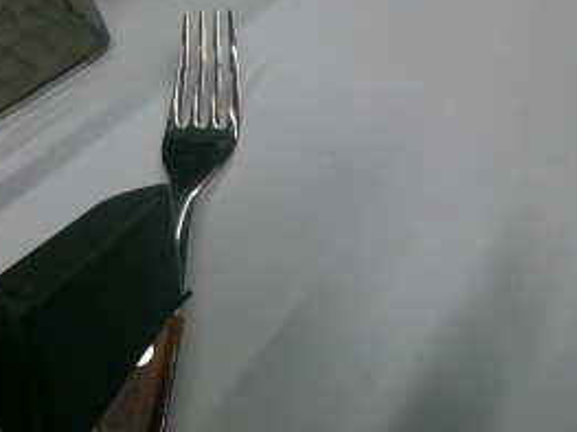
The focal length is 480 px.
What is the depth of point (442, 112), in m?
0.177
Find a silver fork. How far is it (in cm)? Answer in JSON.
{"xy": [202, 130], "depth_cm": 16.3}
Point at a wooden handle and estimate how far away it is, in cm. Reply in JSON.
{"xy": [141, 404], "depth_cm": 11.0}
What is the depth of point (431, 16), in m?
0.210
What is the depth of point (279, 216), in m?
0.147
